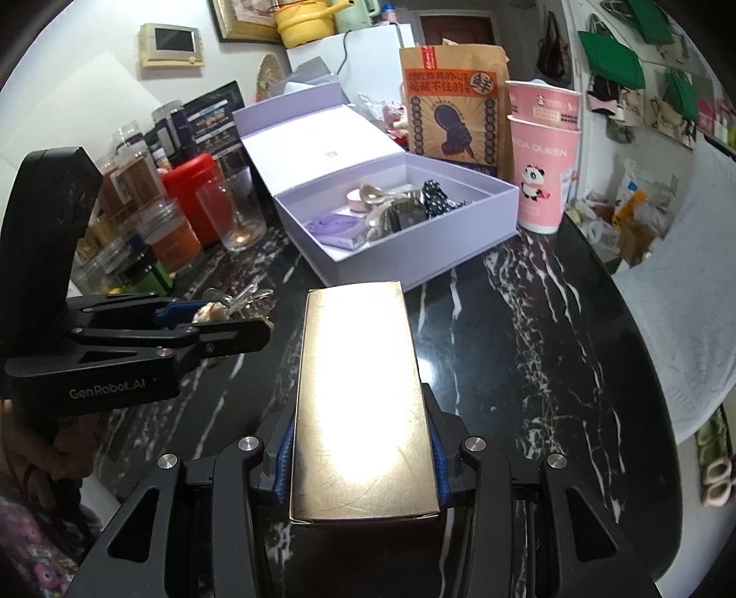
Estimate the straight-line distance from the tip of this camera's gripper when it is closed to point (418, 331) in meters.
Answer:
0.10

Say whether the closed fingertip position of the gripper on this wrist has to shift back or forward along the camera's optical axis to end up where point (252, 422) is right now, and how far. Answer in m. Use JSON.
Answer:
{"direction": "forward", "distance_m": 0.060}

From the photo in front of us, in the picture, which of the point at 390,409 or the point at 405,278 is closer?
the point at 390,409

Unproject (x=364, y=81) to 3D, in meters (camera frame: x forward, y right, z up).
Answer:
(0.835, 0.008, 0.911)

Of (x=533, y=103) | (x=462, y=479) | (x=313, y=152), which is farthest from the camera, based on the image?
(x=313, y=152)

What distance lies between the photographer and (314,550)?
11.9cm

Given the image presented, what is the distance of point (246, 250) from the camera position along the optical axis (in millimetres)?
385

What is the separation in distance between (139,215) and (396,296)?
43.3 centimetres

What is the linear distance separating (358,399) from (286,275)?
24.8cm

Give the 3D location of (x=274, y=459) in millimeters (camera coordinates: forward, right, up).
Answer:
(73, -26, -43)

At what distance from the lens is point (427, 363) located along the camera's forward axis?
19.8cm

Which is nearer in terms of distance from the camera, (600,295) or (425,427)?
(425,427)

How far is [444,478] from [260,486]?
0.05m

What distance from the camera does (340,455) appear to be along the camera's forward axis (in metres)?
0.08

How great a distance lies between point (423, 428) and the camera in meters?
0.08

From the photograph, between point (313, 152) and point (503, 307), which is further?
point (313, 152)

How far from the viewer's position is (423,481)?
7.1 centimetres

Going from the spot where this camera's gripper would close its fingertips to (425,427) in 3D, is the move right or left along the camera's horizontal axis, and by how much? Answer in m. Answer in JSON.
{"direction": "right", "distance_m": 0.019}

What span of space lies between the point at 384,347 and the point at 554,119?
27.9 cm

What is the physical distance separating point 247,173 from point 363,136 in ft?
0.69

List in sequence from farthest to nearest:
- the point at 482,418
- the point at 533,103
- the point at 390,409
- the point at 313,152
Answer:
1. the point at 313,152
2. the point at 533,103
3. the point at 482,418
4. the point at 390,409

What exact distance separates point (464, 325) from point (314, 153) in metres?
0.35

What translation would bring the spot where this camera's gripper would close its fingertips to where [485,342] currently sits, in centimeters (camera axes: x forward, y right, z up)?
(7.0, 9.2, 1.5)

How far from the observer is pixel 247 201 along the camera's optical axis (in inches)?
13.74

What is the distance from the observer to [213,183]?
1.193 feet

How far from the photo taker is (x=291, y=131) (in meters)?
0.42

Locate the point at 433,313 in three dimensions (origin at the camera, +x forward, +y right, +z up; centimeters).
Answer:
(23.1, 5.9, 0.1)
